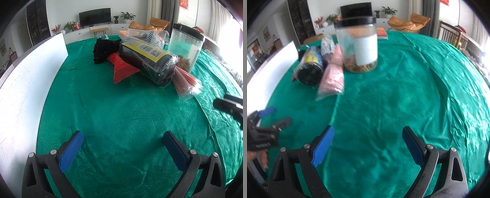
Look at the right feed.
The surface at (300, 53) is at a depth of 211 mm.
Looking through the camera, the pink packet at (333, 76) is about 156 mm away.
The picture puts the surface at (372, 48) at a depth of 164 mm.
